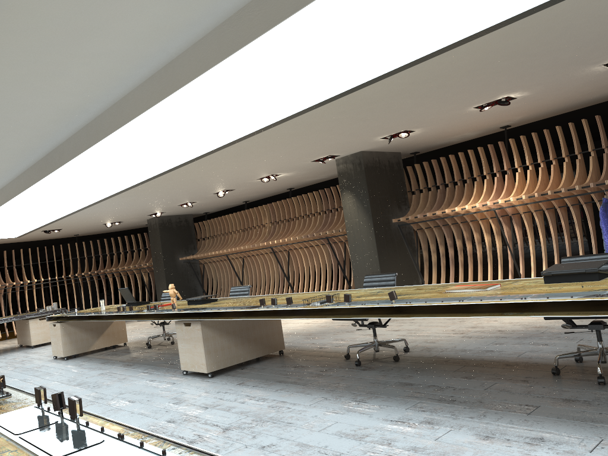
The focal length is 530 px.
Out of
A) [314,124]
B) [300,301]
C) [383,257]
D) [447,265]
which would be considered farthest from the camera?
[447,265]

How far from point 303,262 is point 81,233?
310 inches

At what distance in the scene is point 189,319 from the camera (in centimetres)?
575

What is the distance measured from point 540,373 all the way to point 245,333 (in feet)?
10.6

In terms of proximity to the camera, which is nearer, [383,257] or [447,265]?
[383,257]

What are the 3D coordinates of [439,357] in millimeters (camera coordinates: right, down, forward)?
(1323, 1354, 5135)

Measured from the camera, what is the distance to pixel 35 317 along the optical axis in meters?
11.9

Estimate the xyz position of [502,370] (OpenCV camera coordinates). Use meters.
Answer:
(1.65, 1.26, 4.36)

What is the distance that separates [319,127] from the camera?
6845 mm

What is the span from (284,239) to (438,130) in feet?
15.2

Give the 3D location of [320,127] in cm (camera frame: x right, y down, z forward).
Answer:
(21, -119, 686)

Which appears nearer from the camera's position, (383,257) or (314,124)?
(314,124)

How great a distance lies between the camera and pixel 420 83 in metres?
5.51

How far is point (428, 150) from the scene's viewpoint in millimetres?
10055

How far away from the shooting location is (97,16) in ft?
10.2

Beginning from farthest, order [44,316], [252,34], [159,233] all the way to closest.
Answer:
[159,233] → [44,316] → [252,34]

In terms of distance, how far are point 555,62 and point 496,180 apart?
10.9 feet

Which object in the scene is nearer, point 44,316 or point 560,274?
point 560,274

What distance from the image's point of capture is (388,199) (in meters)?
9.31

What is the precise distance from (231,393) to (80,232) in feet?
41.0

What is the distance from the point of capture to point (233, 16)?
334cm

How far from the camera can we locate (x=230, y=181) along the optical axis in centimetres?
1031

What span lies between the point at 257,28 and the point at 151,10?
0.64 m
